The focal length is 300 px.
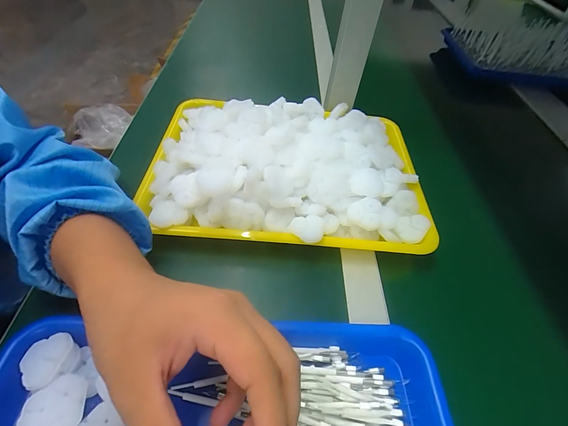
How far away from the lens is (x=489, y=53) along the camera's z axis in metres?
0.666

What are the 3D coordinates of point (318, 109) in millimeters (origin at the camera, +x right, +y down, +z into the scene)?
(51, -151, 433)

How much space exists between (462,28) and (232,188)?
2.637 ft

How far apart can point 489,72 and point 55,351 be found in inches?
34.66

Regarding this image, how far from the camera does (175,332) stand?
0.159 metres

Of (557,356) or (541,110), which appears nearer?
(541,110)

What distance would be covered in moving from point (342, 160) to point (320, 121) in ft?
0.274

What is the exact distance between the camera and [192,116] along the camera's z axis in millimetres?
411

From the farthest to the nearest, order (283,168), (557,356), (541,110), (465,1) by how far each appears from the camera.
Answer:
(465,1)
(557,356)
(541,110)
(283,168)

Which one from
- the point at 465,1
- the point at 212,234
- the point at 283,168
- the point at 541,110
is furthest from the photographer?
the point at 465,1

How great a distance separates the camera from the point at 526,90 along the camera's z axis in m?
0.696

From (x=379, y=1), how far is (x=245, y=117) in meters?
0.214

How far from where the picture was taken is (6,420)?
21.2 cm

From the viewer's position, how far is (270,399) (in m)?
0.141

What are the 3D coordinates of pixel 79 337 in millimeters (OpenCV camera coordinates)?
(-162, 99, 234)

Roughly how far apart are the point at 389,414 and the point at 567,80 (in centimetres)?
85.9

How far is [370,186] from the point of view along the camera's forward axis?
337mm

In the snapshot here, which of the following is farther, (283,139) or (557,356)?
(557,356)

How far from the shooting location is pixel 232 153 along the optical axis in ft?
1.119

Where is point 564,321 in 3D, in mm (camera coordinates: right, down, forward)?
(887, 341, 933)

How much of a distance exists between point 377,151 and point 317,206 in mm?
114

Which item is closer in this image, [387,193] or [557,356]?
[387,193]

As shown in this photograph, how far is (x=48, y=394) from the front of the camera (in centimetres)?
20.3
